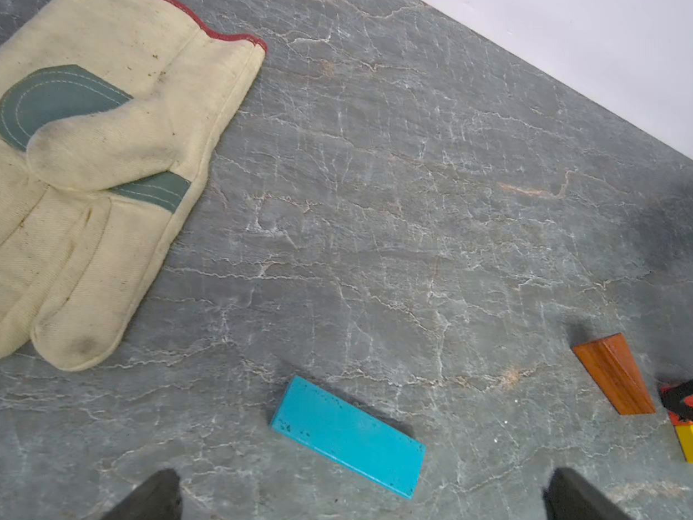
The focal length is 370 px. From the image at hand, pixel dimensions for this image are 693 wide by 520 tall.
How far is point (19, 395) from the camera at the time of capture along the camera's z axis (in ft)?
0.595

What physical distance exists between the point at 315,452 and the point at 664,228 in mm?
461

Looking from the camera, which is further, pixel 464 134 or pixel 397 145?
pixel 464 134

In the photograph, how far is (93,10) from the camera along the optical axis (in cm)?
26.5

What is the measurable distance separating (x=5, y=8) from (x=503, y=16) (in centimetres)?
45.4

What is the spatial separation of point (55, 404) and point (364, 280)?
18.4 centimetres

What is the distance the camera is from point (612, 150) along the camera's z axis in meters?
0.446

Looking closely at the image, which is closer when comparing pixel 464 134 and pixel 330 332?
pixel 330 332

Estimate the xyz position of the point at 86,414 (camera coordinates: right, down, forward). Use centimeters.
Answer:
(-12.9, 7.3, 18.7)

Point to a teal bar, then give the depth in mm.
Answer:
[347, 437], 209 mm

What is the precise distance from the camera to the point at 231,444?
20.2 centimetres

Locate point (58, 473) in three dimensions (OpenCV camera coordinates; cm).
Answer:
(-13.5, 9.4, 17.5)

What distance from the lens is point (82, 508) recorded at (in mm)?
173

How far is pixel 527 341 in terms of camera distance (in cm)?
29.5

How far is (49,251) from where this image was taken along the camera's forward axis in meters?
0.198

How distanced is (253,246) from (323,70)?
6.80 inches

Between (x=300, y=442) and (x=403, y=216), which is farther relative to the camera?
(x=403, y=216)

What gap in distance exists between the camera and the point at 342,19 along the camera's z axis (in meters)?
0.365
